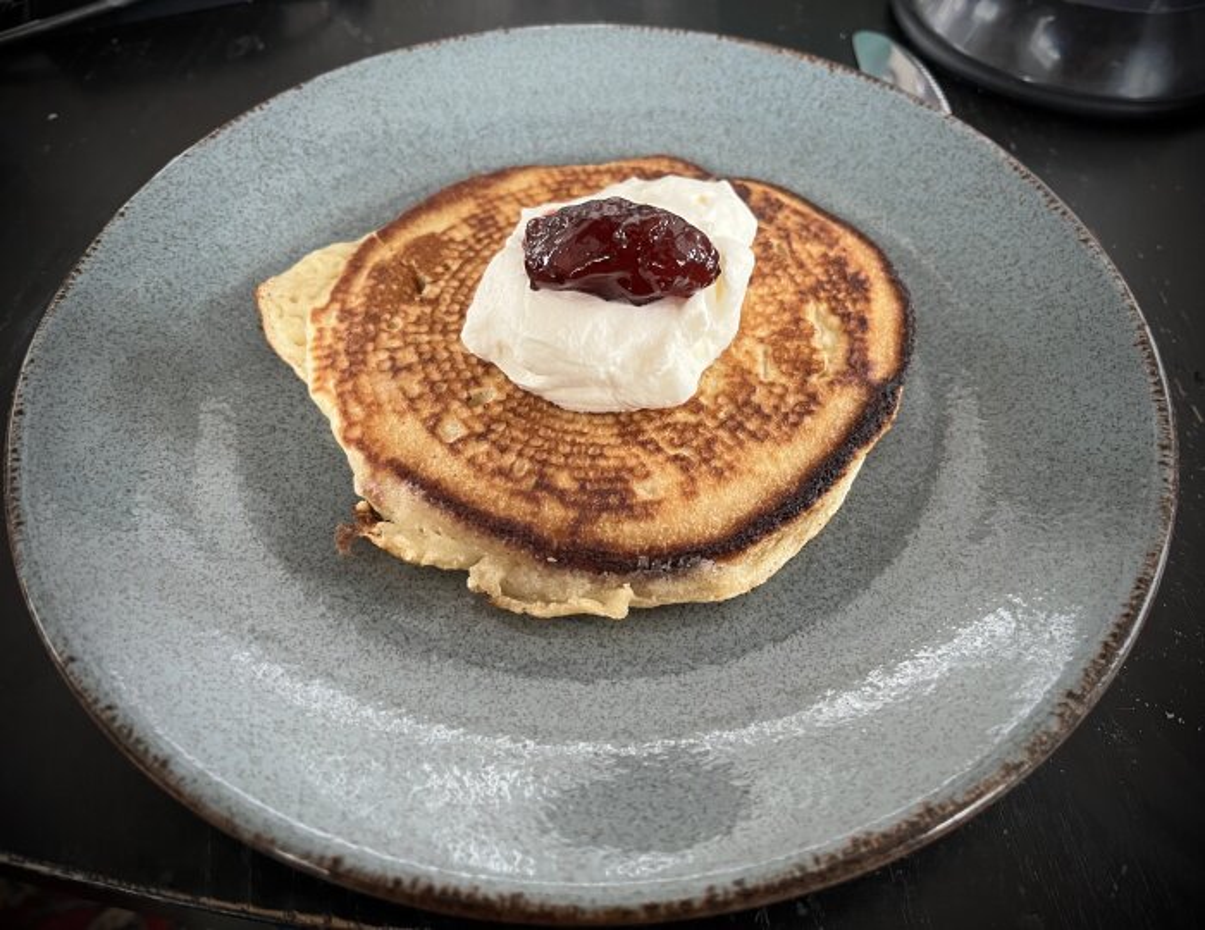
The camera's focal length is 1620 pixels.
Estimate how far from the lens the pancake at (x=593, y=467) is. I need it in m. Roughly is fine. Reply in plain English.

The distance between the lens and the pancake at (x=593, y=467) is 0.38 m.

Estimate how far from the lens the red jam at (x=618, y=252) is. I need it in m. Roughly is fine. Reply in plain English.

The distance between the lens and the red jam at (x=618, y=252) is 0.37 m.

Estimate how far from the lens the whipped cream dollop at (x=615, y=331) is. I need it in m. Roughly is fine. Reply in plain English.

The distance between the lens and the whipped cream dollop at (x=615, y=331) is 0.38 m.

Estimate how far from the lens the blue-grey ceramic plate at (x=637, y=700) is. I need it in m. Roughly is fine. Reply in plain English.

The distance between the lens and the blue-grey ceramic plate at (x=637, y=700) is 0.36 m.

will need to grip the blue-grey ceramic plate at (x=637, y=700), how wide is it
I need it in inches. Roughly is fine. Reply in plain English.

Edge to edge, the blue-grey ceramic plate at (x=637, y=700) spans 11 in.

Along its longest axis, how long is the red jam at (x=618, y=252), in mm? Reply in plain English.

Lengthwise, the red jam at (x=618, y=252) comes in at around 45 mm.

